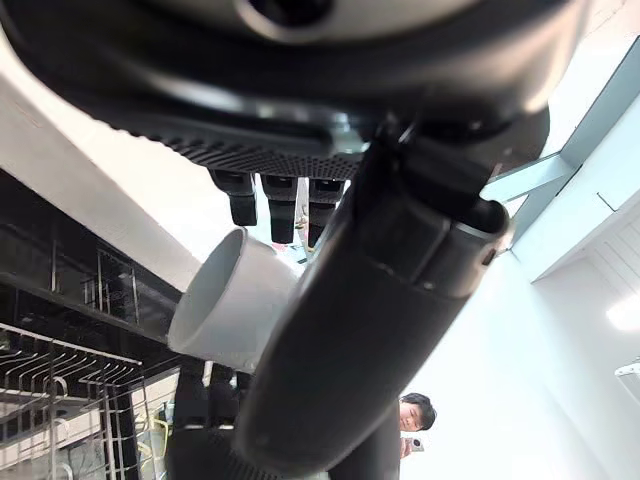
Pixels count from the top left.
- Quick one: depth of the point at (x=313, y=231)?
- 0.143 m
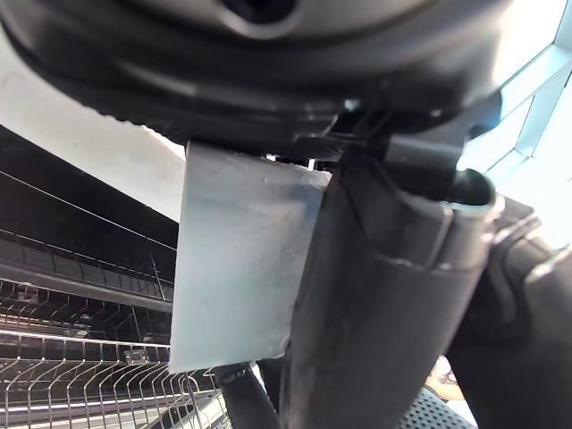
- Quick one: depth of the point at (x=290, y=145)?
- 0.062 m
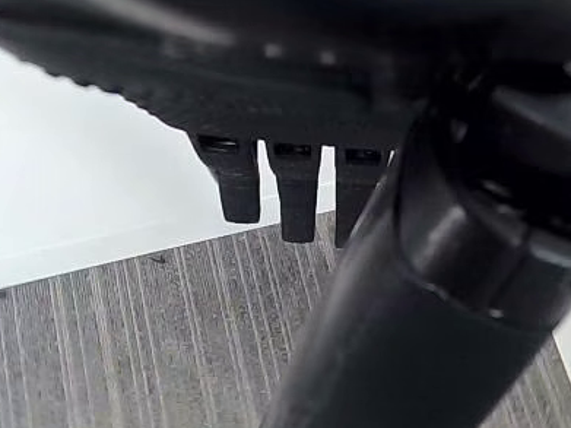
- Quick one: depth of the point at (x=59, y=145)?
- 0.401 m
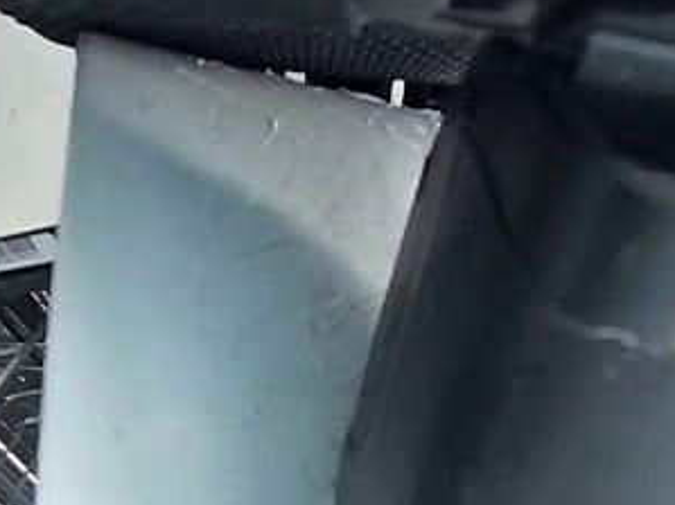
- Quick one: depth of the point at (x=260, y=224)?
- 0.085 m
